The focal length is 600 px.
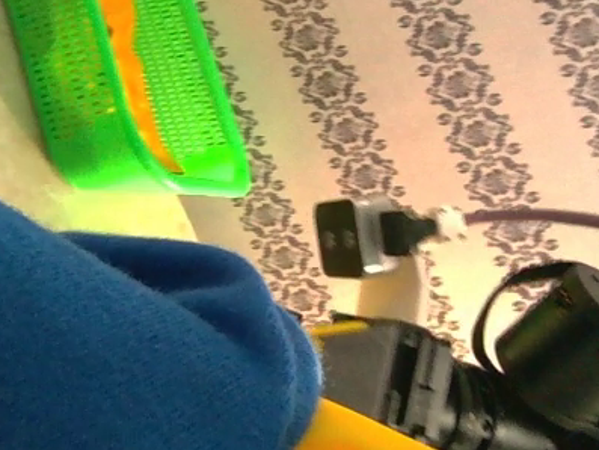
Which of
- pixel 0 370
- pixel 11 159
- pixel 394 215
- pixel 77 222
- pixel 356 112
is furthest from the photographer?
pixel 356 112

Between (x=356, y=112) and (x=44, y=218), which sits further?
(x=356, y=112)

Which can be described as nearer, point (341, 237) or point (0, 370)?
point (0, 370)

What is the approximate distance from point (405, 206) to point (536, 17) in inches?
9.74

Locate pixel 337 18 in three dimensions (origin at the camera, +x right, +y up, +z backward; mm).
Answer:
(43, 238, -682)

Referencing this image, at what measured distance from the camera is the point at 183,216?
68.2 centimetres

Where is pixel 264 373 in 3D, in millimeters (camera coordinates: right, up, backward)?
(-4, -17, -71)

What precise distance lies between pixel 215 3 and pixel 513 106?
14.28 inches

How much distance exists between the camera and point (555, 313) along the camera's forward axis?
0.30 meters

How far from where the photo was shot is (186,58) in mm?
650

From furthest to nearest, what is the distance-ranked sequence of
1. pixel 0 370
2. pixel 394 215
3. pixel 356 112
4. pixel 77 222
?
pixel 356 112 > pixel 77 222 > pixel 394 215 > pixel 0 370

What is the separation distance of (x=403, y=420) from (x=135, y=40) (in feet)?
1.77

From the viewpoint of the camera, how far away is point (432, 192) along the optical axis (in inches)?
28.21

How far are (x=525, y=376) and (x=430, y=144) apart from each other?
436mm

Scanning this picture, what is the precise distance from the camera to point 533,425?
0.32 meters

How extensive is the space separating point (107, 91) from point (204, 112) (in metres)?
0.23

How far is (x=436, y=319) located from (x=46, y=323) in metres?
0.73

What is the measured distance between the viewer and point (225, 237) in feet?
2.52

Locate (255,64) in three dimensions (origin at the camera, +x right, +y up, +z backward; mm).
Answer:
(-53, 194, -708)

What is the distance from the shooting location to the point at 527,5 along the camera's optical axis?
2.136ft

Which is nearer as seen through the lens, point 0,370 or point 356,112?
point 0,370

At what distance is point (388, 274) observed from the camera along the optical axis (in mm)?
308

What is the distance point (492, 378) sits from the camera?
1.055 ft
